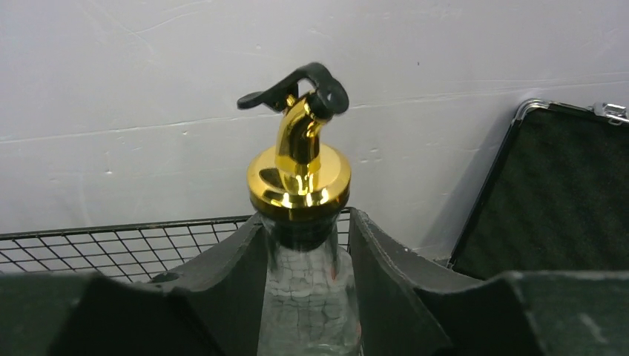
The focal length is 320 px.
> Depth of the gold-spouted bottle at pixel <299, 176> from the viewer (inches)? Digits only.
4.3
